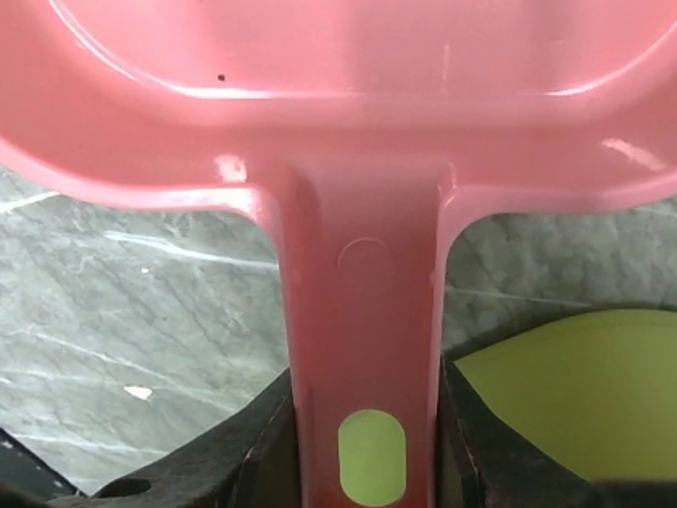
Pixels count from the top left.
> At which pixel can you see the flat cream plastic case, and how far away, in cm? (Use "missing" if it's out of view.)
missing
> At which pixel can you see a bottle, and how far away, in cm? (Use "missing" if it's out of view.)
missing
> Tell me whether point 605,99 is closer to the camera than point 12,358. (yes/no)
Yes.
